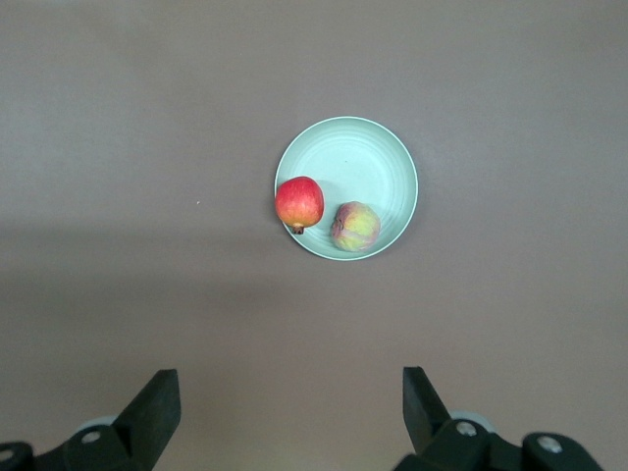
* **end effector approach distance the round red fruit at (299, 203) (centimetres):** 39.6
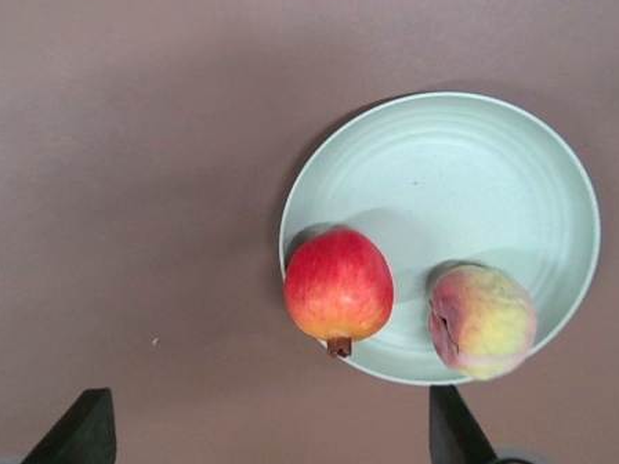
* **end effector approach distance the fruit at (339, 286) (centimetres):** 18.4
